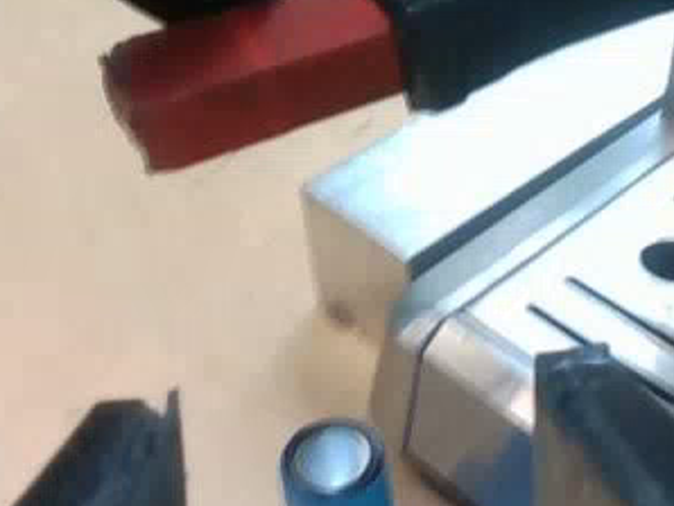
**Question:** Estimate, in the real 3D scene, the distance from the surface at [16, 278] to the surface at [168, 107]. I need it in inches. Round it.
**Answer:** 11 in

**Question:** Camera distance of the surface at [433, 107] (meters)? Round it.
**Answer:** 0.23 m

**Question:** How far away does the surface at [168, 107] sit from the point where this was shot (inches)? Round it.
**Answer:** 8 in

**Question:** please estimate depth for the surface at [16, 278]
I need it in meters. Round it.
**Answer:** 0.49 m

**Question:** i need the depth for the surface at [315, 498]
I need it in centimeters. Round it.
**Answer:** 32 cm

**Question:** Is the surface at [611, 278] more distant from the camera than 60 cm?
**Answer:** no

